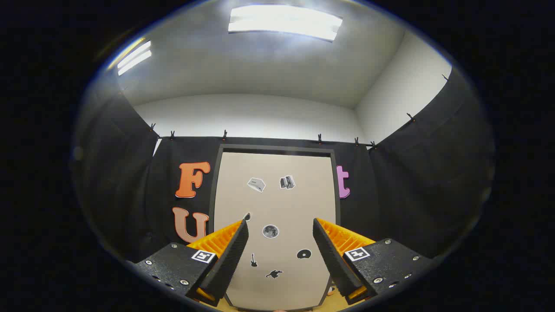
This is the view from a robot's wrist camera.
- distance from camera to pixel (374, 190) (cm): 85.7
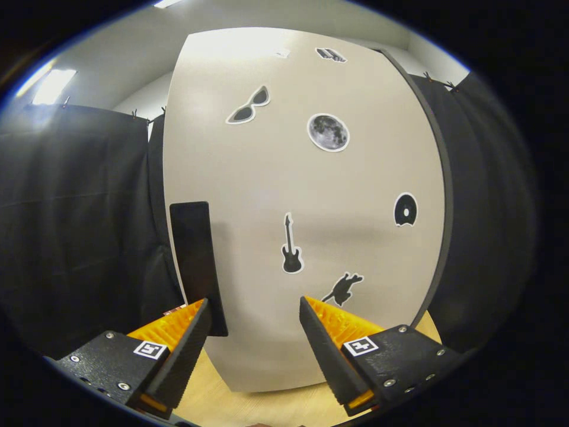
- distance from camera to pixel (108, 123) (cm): 54.9
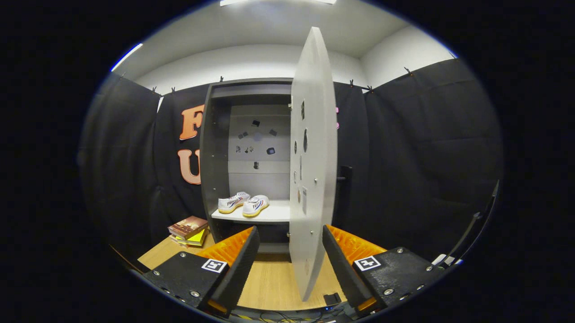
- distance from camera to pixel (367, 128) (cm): 92.2
